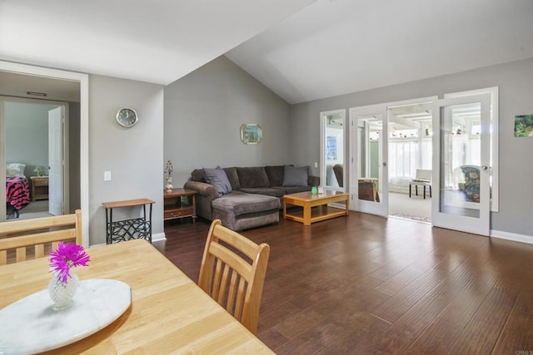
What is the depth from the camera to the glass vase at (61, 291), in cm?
86.0
